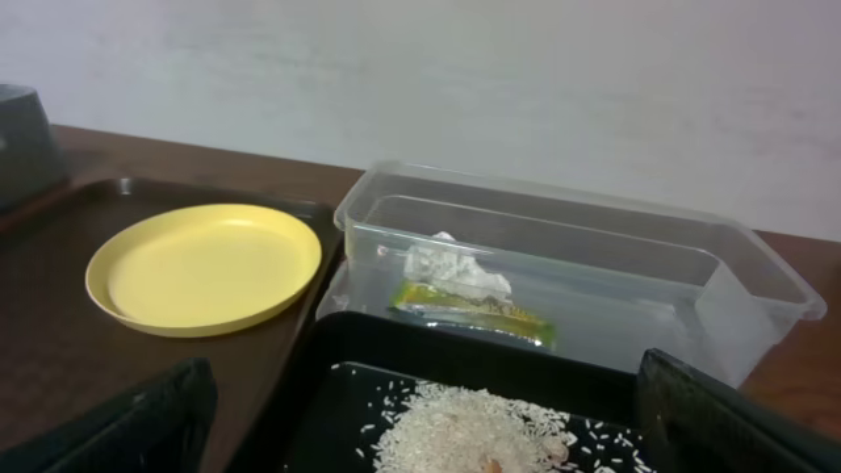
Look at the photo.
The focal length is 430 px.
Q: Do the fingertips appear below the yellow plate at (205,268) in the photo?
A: yes
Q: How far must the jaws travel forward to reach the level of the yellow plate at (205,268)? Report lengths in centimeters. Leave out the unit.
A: 25.8
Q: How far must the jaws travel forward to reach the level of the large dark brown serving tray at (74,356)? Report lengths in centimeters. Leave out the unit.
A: 15.6
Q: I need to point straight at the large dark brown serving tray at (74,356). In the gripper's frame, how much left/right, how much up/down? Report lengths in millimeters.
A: left: 237 / down: 126
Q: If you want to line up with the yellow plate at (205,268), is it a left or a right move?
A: left
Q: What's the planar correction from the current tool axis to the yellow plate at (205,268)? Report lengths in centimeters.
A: left: 18.9 / down: 11.3
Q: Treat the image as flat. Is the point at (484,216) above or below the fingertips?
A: above
